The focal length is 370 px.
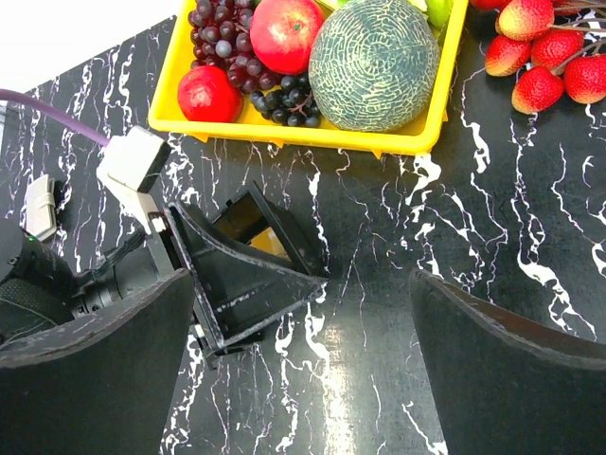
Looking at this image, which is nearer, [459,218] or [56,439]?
[56,439]

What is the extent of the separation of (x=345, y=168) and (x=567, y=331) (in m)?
0.259

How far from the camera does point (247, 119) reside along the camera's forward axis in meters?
0.481

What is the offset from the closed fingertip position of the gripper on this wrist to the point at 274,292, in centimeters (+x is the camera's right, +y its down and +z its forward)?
(-2.1, 2.3, 10.9)

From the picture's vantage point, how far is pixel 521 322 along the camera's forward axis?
0.300ft

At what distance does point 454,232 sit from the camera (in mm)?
356

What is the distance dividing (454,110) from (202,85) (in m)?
0.287

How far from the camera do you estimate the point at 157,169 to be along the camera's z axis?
0.274 meters

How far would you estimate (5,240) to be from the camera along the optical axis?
0.205m

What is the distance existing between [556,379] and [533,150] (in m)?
0.337

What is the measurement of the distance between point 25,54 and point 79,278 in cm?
64.7

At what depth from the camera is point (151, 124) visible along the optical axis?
482mm

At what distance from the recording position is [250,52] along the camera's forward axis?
0.436 meters

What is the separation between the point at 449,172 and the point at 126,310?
0.338 metres

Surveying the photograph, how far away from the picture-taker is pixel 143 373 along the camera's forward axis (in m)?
0.102

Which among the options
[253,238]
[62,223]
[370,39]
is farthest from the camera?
[62,223]

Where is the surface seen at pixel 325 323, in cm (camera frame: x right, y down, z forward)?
(2.0, 9.8, 39.7)

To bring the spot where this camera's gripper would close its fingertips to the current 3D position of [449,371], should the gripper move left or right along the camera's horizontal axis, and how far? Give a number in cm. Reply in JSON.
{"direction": "right", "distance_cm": 4.4}

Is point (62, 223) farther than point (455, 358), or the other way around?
point (62, 223)

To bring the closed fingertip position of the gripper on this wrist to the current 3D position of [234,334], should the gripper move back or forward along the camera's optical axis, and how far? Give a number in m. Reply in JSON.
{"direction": "forward", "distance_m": 0.097}

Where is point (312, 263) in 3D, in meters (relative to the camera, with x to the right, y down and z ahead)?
(0.006, 0.032, 0.363)

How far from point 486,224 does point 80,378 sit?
347 mm

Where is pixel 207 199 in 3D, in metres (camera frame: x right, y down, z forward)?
(-0.133, -0.043, 0.499)

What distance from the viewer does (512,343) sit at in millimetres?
77

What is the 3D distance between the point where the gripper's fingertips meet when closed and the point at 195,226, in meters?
0.115

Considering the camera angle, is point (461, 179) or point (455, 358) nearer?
point (455, 358)

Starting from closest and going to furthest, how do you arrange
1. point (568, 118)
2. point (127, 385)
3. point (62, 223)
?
point (127, 385)
point (568, 118)
point (62, 223)
